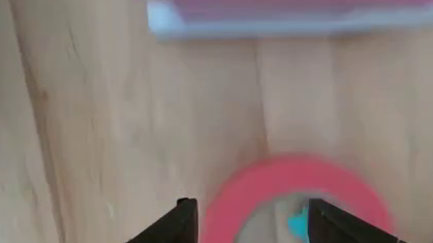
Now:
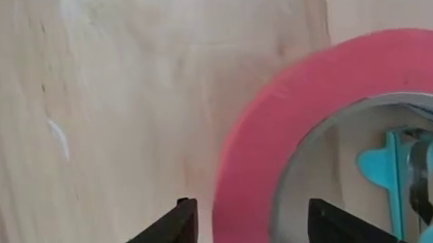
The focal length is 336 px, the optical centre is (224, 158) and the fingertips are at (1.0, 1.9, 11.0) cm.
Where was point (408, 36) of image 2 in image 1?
[309, 157]
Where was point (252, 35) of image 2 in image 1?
[225, 150]
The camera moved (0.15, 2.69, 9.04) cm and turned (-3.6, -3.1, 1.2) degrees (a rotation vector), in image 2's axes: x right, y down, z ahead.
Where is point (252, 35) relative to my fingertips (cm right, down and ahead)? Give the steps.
Same point in image 1: (225, 150)
Lens distortion: small
Without the rotation = (225, 150) rotated by (3.6, 3.1, -1.2) degrees = (243, 129)
Disparity in y = 129 - 35 = 94 px
Pixels from centre = 129 - 158 = -29 px
Depth = (focal length * move down - pixels from centre * move ahead) / disparity = (336 * 2.69 - (-29) * 9.04) / 94 = (903.84 - (-262.16)) / 94 = 1166 / 94 = 12.4 cm
Right of the camera = (x - centre x) * depth / focal length = (252 - 224) * 12.4 / 336 = 1.0 cm
Down from the camera = (y - centre y) * depth / focal length = (35 - 158) * 12.4 / 336 = -4.5 cm
Offset = (right, down, depth) - fingertips = (1.0, -4.5, 12.4) - (1.0, 1.9, 11.0) = (0.0, -6.4, 1.4) cm
If I closed now, would that point be between the fingertips? no
